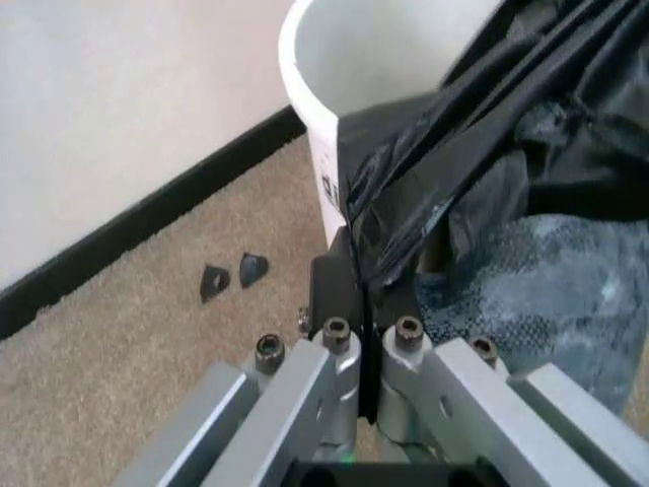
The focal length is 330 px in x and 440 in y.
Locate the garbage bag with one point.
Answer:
(477, 131)

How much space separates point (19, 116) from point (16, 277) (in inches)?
7.00

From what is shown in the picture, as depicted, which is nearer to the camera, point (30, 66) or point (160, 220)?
point (30, 66)

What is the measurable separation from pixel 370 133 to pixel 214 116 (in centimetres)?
45.6

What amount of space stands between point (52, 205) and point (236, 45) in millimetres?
308

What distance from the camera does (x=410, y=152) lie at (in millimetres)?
122

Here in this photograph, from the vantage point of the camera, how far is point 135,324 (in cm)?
46.1

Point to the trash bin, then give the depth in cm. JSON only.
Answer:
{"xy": [355, 70], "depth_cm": 32.1}

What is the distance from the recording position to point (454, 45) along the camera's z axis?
0.340m

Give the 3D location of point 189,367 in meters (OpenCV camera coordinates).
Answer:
(-0.170, 0.117, 0.419)

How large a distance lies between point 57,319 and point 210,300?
23.1 cm

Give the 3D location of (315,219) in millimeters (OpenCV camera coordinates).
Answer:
(-9, -32, 526)

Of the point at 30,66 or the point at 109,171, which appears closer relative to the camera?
the point at 30,66

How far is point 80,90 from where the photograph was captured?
0.405 meters

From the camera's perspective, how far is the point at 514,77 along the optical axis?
0.113m

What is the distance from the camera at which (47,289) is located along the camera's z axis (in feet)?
1.567

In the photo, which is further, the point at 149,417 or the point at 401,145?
the point at 149,417

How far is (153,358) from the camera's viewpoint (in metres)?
0.431

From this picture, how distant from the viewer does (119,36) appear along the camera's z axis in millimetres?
404
